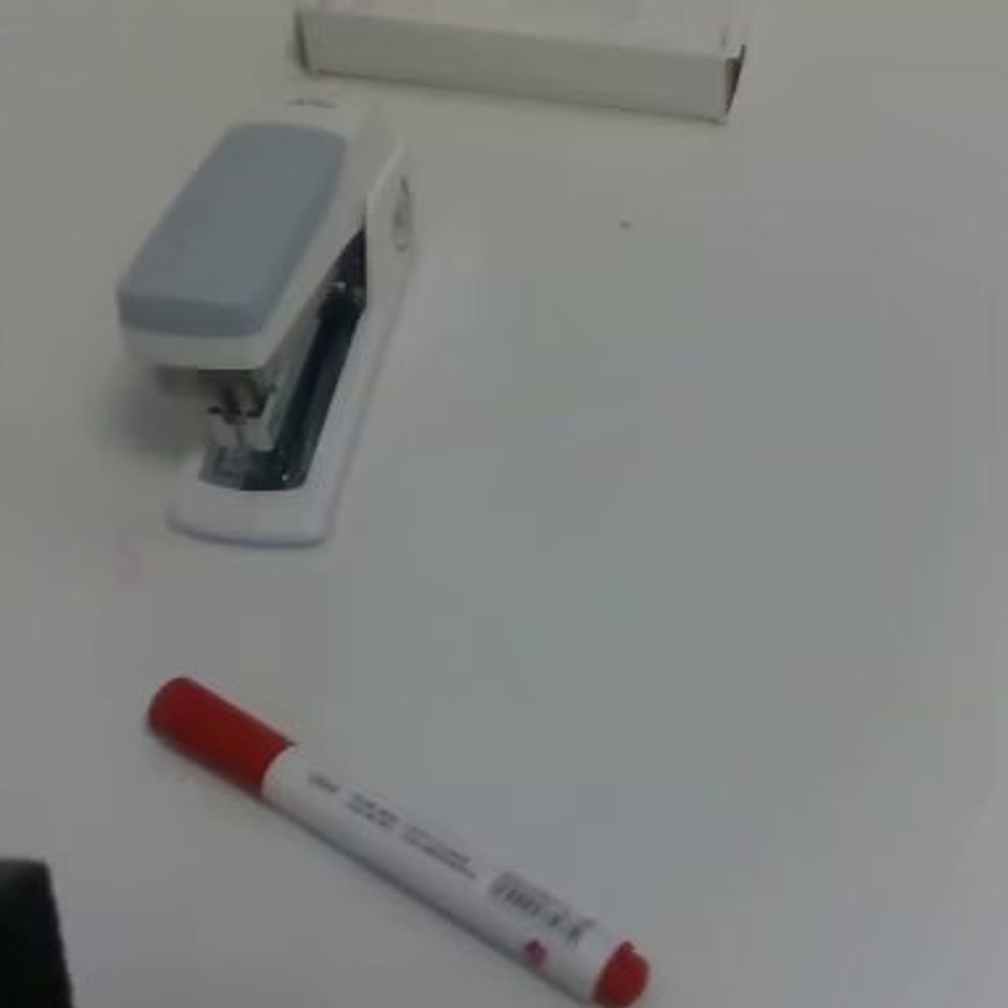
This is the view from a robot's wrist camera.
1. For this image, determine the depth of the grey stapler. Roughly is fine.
~40 cm
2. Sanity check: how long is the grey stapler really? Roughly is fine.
~13 cm
